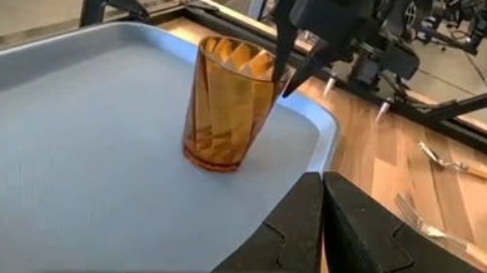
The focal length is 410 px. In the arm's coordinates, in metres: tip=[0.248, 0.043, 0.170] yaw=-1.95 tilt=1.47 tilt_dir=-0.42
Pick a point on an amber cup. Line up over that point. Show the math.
Amber cup: pixel (237, 90)
Going straight down, the gripper lands: below the image
Error right in the image ≈ -0.029 m
Error up in the image ≈ 0.238 m
Image right, in the arm's axes = (cos(yaw), sin(yaw)) = (cos(-1.95), sin(-1.95)) = (-0.370, -0.929)
Image up, in the arm's axes = (-sin(yaw), cos(yaw)) = (0.929, -0.370)
Move = error right · image right + error up · image up = -0.029 · (-0.370, -0.929) + 0.238 · (0.929, -0.370) = (0.232, -0.061) m
Target = tip + move = (0.248, 0.043) + (0.232, -0.061) = (0.480, -0.018) m
Distance to move = √(0.232² + (-0.061)²) = 0.240 m
Lined up already (within 0.02 m)? 0.240 ≥ 0.02, so no
